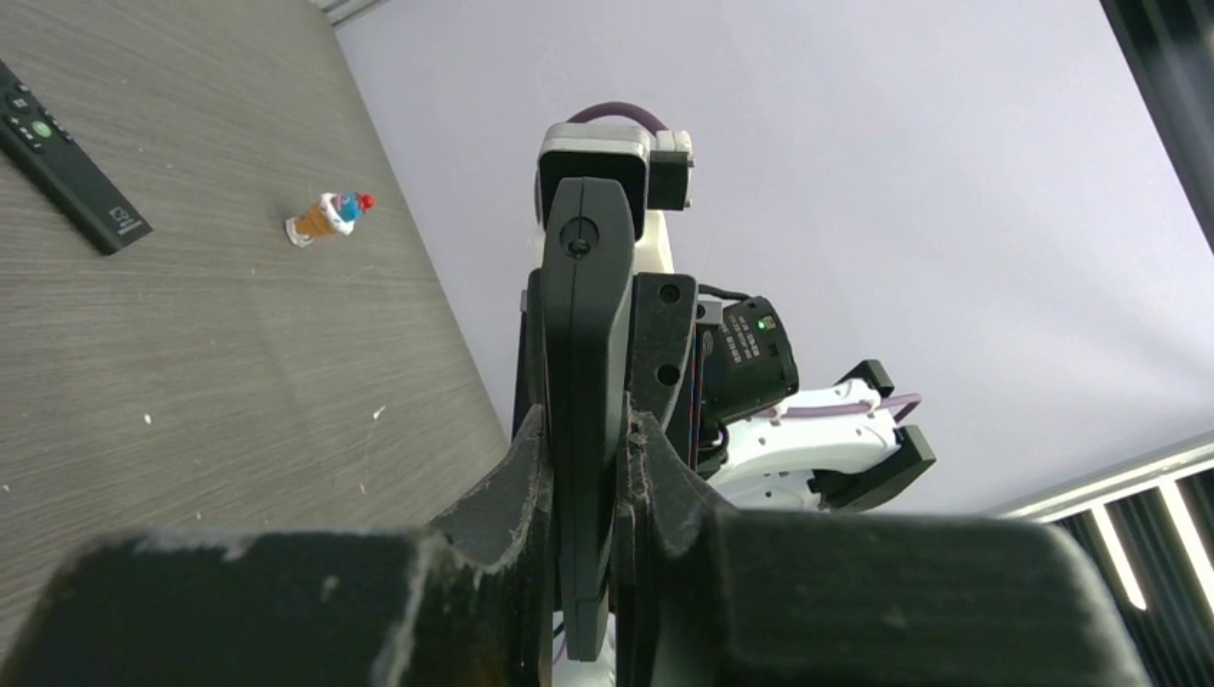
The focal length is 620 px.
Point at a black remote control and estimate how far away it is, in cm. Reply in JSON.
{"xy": [43, 150], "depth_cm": 33.9}
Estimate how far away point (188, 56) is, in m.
0.521
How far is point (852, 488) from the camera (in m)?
0.503
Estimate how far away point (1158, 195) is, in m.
0.766
